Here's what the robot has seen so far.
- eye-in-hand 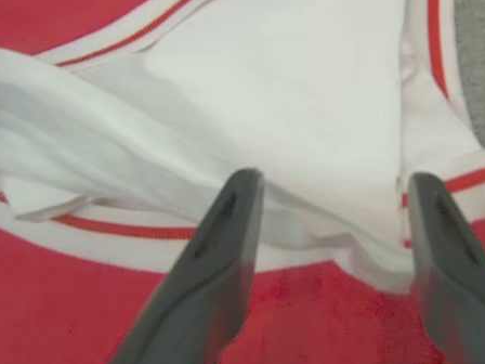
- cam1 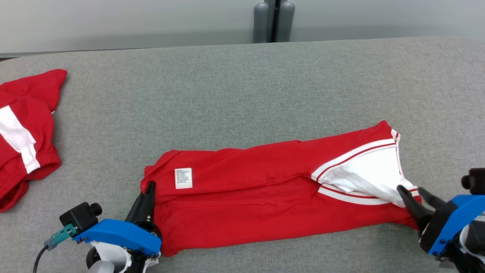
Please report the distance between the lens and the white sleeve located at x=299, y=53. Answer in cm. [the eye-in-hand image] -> approx. 14.7cm
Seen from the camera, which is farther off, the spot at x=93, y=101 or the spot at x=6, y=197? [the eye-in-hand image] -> the spot at x=6, y=197
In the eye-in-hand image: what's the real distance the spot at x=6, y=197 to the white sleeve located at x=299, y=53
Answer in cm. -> approx. 9.3cm
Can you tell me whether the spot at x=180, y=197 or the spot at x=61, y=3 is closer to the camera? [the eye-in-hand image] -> the spot at x=180, y=197
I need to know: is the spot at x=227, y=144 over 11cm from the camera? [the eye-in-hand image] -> yes
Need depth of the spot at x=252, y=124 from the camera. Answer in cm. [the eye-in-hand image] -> approx. 14.6cm
